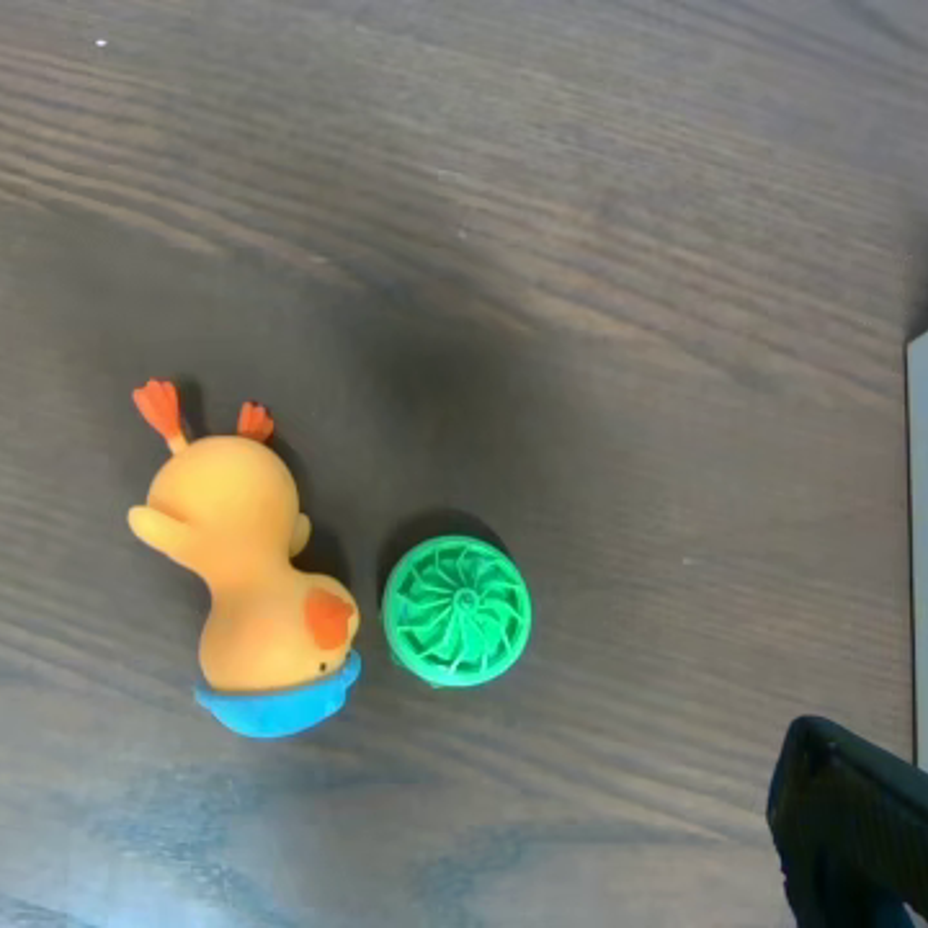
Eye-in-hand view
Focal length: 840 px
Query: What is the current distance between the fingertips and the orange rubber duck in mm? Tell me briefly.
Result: approx 182 mm
